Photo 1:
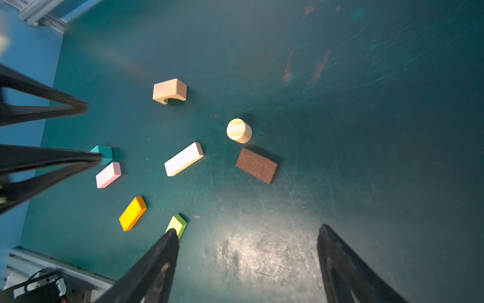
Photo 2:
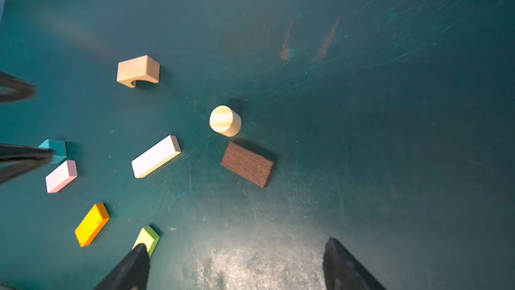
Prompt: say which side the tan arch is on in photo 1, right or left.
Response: Left.

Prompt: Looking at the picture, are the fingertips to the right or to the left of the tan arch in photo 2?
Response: Right.

